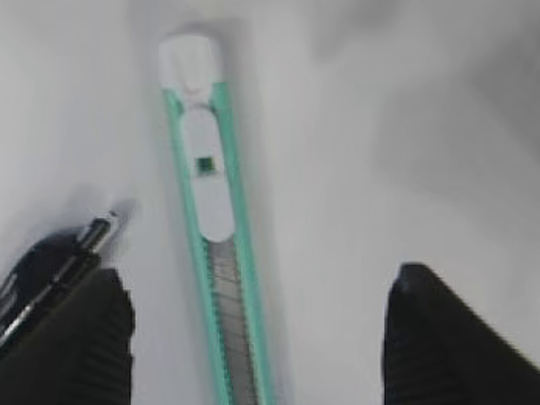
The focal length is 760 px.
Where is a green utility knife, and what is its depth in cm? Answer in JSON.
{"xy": [198, 102], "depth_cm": 17.8}
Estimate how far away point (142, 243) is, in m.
0.195
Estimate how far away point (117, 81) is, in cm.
18.7
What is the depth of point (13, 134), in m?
0.188
